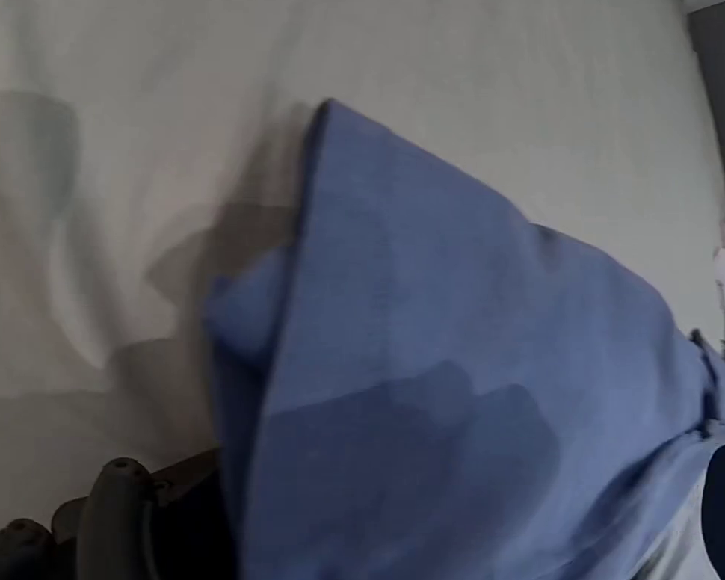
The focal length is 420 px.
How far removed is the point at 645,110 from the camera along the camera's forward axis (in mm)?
381

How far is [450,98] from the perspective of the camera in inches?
6.09

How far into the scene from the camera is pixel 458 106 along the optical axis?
0.518 feet

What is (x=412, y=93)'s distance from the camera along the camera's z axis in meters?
0.142

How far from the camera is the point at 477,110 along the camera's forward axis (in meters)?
0.166

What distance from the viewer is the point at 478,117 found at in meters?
0.167

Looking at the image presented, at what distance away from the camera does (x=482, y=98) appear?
0.555ft
